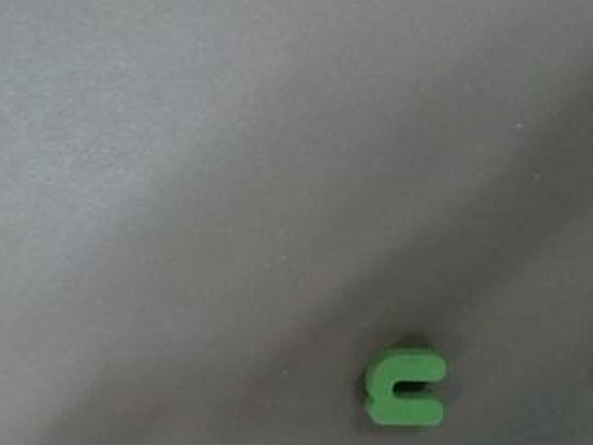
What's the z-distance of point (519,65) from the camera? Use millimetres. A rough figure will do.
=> 236
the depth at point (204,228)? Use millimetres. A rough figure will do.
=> 227
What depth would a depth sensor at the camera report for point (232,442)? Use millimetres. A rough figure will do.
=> 234
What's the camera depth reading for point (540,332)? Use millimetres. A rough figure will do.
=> 245
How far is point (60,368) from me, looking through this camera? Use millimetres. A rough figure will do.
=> 224
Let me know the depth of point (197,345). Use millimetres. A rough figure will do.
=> 230
